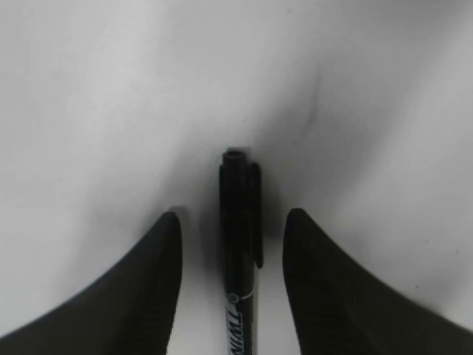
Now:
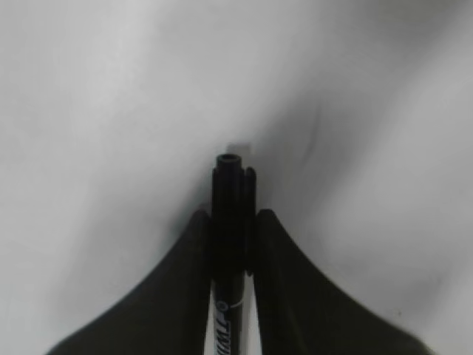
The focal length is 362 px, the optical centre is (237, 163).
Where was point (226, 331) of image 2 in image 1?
[238, 323]
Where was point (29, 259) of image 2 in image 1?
[29, 258]
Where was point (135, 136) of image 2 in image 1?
[128, 121]
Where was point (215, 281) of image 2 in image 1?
[223, 271]
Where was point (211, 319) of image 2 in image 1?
[222, 311]
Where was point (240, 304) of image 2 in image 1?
[250, 296]
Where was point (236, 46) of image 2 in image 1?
[229, 14]
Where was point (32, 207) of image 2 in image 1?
[26, 203]
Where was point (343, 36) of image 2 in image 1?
out of view
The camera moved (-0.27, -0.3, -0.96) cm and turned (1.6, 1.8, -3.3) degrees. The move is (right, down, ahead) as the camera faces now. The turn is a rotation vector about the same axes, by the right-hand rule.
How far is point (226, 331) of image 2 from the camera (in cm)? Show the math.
Match in image 1: (238, 323)
Lens distortion: small
Corrected for the turn = (238, 323) rotated by (-1.6, -1.8, 3.3) degrees = (217, 335)
Parallax in x = 217 − 226 = -9 px, too small to triangulate
Depth by eye ≈ 13.6 cm
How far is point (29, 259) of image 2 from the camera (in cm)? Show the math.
Match in image 1: (29, 258)
Lens distortion: small
Corrected for the turn = (29, 258) rotated by (-1.6, -1.8, 3.3) degrees = (6, 258)
Parallax in x = 6 − 29 = -23 px
Pixels from centre = 6 − 237 = -231 px
Depth = (focal length × move right − pixels from centre × move ahead) ÷ parallax = (362 × (-0.27) − (-231) × (-0.96)) ÷ (-23) = (-97.74 − 221.76) ÷ (-23) = -319.5 ÷ (-23) = 13.9 cm
